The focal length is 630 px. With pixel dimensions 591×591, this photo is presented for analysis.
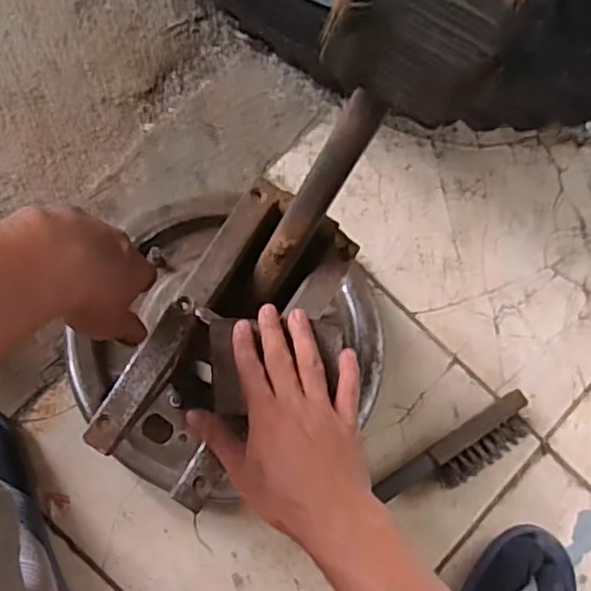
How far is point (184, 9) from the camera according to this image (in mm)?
742

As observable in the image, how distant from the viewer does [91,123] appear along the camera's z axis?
2.235ft

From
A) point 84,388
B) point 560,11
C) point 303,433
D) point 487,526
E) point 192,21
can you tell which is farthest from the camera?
point 192,21

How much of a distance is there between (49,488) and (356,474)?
1.081ft

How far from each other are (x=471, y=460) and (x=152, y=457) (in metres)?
0.31

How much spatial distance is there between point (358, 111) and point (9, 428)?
1.277 ft

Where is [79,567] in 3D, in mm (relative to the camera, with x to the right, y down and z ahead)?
(-203, 256, 541)

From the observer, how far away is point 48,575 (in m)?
0.46

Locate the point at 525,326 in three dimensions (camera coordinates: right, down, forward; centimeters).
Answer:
(23.5, 4.1, 72.9)

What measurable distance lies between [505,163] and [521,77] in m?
0.27

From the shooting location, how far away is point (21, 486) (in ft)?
1.69

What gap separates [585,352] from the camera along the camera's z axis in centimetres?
73.8

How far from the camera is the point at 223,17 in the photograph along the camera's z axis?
2.466ft

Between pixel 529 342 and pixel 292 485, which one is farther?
pixel 529 342

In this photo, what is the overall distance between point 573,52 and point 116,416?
1.279ft

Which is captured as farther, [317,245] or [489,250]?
[489,250]

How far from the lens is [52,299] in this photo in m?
0.28

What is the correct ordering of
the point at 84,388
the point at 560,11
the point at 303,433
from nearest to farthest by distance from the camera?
the point at 303,433 → the point at 560,11 → the point at 84,388

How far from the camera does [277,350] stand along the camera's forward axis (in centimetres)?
45.8

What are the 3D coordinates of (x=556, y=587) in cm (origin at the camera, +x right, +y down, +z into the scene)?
(24.6, 28.3, 62.1)

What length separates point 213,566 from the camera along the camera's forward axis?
57.1 cm

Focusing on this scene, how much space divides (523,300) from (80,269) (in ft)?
1.81

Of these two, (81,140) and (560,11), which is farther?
(81,140)
